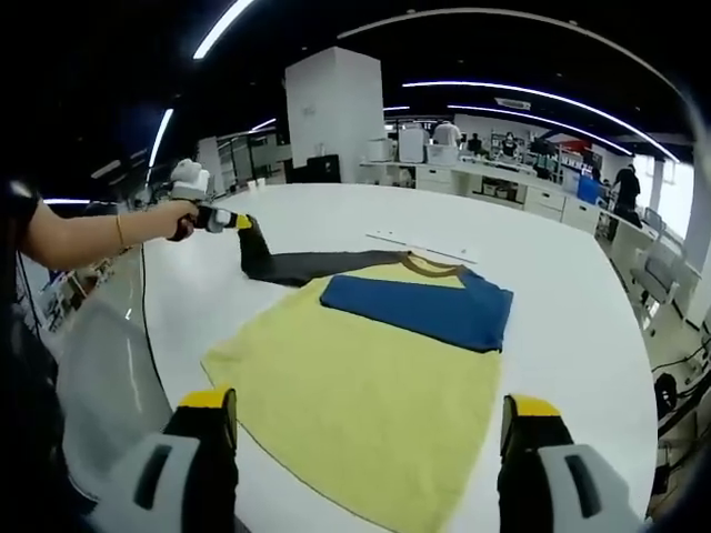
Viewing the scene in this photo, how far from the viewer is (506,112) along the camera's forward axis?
377.9 centimetres

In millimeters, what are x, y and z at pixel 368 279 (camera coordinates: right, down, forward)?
(4, -14, 428)

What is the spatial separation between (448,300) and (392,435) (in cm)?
23.3

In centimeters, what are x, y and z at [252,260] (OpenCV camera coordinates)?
(-25.2, -5.9, 47.4)

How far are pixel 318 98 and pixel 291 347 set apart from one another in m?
3.153

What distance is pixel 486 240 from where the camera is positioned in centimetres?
56.3

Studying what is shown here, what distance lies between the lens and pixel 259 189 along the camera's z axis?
1584mm

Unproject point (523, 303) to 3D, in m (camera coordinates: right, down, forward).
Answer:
(0.278, 0.030, 0.345)

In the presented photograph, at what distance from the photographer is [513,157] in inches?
155.29

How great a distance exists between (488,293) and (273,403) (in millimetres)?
365

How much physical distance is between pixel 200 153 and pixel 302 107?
3727 millimetres

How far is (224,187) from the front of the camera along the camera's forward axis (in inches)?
187.47

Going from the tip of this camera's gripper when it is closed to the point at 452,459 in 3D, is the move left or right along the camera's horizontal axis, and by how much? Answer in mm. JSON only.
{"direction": "right", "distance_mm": 72}

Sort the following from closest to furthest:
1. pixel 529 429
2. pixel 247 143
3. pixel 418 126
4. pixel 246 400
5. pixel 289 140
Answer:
pixel 529 429 → pixel 246 400 → pixel 418 126 → pixel 289 140 → pixel 247 143

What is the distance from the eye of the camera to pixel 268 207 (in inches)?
40.22

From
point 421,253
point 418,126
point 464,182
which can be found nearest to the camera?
point 421,253

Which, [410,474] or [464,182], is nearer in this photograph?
[410,474]

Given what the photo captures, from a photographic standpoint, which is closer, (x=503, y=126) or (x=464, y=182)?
(x=464, y=182)

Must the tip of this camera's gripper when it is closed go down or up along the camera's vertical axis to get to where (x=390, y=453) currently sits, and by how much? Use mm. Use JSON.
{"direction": "down", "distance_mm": 105}

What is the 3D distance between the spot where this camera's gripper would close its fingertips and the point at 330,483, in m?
0.137

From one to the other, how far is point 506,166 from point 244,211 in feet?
15.115

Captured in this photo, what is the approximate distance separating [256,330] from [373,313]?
0.615 ft

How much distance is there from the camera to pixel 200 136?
3.725 meters

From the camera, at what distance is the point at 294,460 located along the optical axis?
17.7cm

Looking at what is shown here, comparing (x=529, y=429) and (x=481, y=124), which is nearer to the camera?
(x=529, y=429)

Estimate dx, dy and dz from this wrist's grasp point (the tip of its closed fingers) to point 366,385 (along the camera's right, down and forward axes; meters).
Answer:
(-0.011, 0.058, 0.124)

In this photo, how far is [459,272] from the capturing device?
430mm
